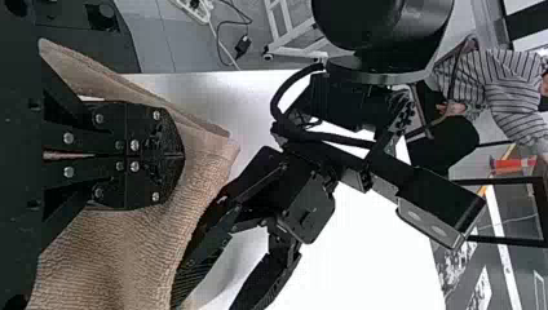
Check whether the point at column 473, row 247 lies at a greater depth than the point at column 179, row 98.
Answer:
yep
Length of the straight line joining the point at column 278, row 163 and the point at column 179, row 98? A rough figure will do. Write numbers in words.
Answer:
fourteen centimetres
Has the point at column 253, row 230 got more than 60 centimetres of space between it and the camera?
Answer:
nope
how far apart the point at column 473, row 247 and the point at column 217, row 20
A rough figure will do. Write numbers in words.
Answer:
four hundred centimetres
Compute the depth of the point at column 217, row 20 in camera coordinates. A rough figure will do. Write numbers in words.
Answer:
one hundred thirty-three centimetres
